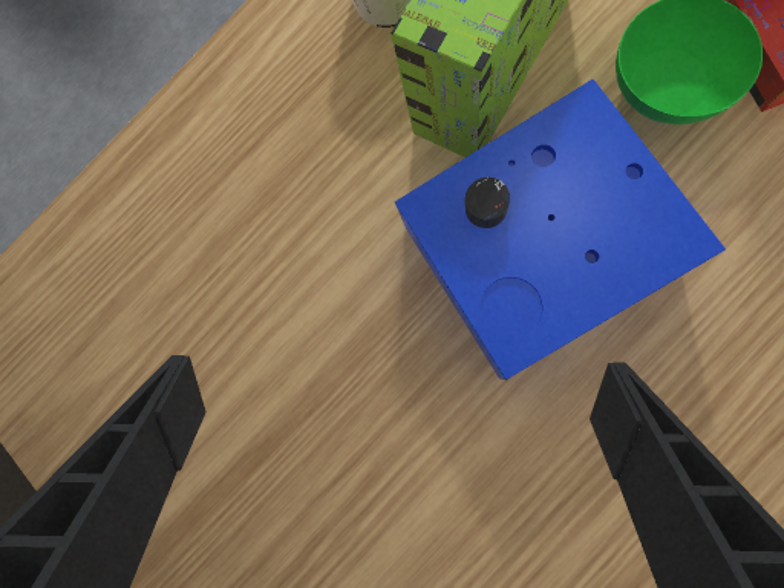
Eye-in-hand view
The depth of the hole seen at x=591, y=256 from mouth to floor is 1.0 centimetres.
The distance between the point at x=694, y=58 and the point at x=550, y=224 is 21.9 centimetres.
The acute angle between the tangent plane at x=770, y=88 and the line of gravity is 0°.
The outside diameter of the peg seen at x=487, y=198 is 3.0 centimetres.
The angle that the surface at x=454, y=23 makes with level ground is 0°.
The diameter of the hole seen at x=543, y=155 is 1.7 centimetres.
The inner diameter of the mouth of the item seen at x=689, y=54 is 10.1 centimetres.
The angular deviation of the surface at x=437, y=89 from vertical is 0°.
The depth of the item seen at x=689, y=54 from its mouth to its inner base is 3.9 centimetres.
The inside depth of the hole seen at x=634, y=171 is 0.7 centimetres.
